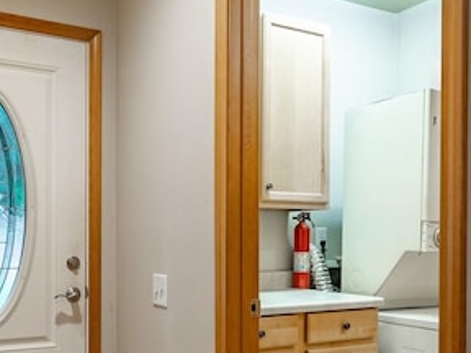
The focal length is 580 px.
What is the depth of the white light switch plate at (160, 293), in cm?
230.1
